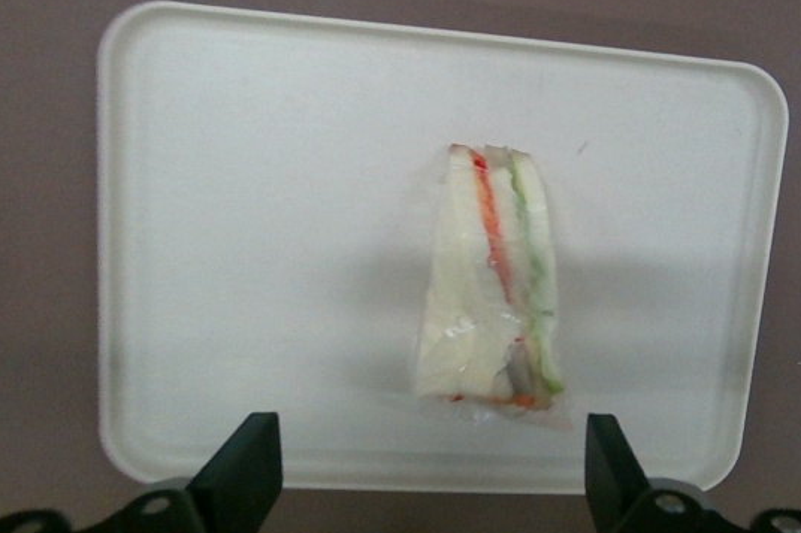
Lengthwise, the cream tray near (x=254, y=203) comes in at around 386 millimeters.
